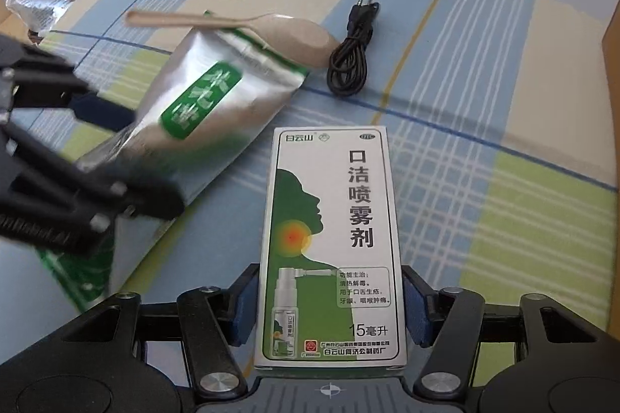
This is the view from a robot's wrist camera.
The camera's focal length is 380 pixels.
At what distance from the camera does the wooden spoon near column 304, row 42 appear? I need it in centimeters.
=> ~22.1 cm.
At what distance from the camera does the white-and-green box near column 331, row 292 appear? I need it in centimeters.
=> ~12.4 cm.
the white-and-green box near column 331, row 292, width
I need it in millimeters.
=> ~48 mm.
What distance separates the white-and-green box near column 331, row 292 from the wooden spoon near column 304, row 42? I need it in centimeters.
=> ~15.7 cm.
